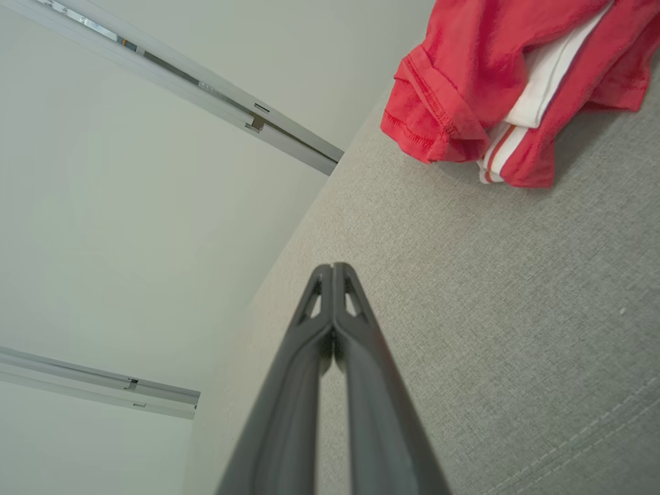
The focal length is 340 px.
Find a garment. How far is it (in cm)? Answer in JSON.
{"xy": [500, 76], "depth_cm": 19.5}
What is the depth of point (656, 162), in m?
0.161
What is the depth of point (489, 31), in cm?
19.6
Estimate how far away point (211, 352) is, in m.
1.189
